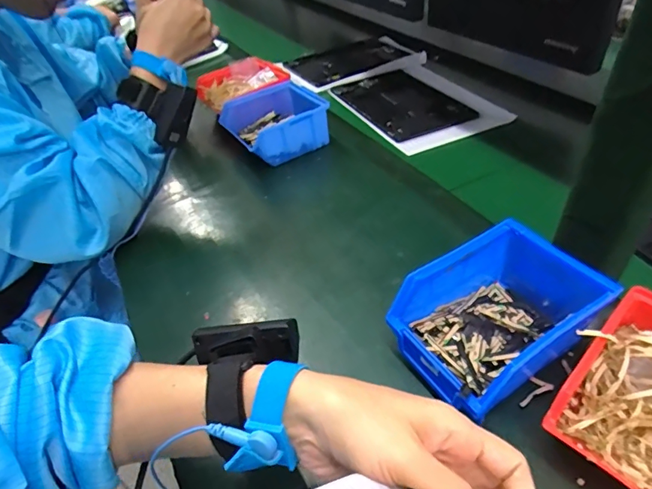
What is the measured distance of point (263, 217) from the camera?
1.822ft

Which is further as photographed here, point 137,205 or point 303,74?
point 303,74

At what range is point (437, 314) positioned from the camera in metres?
0.380

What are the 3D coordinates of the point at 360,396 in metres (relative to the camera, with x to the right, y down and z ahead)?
(0.018, 0.081, 0.234)

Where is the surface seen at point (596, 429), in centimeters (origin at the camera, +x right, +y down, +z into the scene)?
(19.3, 13.2, 31.3)

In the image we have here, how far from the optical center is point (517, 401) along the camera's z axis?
0.338 meters

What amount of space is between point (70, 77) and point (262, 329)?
595mm

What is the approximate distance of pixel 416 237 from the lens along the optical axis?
0.493m

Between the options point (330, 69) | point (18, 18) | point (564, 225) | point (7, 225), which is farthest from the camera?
point (330, 69)

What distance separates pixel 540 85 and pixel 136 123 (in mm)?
965

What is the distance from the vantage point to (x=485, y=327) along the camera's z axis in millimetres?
371

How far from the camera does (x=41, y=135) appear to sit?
44.7cm

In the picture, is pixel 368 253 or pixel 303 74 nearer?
pixel 368 253

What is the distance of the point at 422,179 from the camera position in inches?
22.15

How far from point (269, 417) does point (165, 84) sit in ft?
1.328

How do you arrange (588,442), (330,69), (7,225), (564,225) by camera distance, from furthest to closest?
(330,69)
(7,225)
(564,225)
(588,442)

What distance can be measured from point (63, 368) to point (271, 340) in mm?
126

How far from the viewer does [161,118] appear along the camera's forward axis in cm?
49.4

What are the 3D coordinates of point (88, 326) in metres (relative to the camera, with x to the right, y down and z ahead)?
(-0.163, 0.056, 0.301)

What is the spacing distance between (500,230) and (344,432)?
24.3 cm

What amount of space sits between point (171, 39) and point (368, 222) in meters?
0.308

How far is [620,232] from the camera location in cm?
33.1
